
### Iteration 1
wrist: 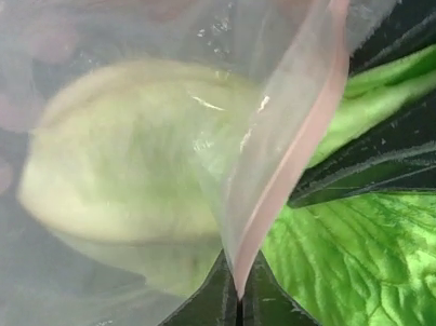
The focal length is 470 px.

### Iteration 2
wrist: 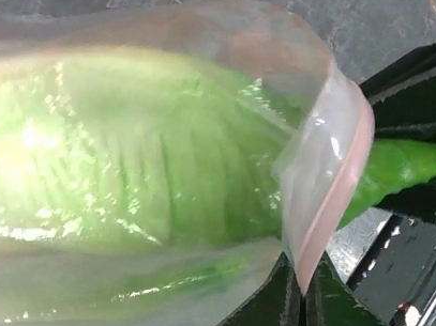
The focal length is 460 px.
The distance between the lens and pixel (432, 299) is 0.332 m.
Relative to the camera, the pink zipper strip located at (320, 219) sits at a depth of 0.118 m.
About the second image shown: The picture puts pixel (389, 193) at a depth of 0.141 m.
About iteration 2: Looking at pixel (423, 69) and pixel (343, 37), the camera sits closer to pixel (423, 69).
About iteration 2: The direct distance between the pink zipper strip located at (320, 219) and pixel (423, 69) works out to 0.078 m.
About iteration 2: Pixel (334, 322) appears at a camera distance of 0.081 m.
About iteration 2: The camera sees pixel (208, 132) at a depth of 0.168 m.
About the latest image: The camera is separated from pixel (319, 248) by 0.119 m.
